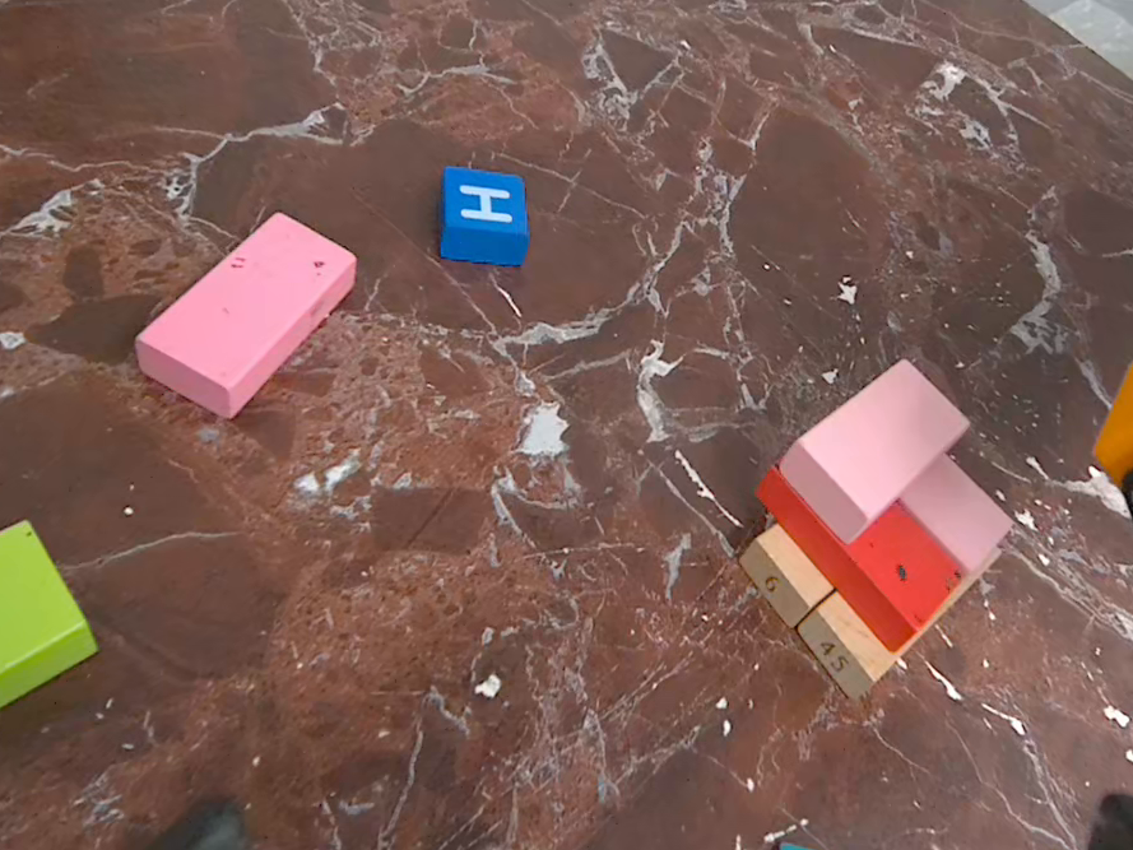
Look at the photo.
Suppose the picture is spun 180°: on which side of the pink block located at 237,325 does the red block located at 892,569 land, left or right?
Answer:
Left
Would pushing the pink block located at 237,325 to the right, as seen from the camera, move it toward the red block located at 892,569?
Answer:
Yes
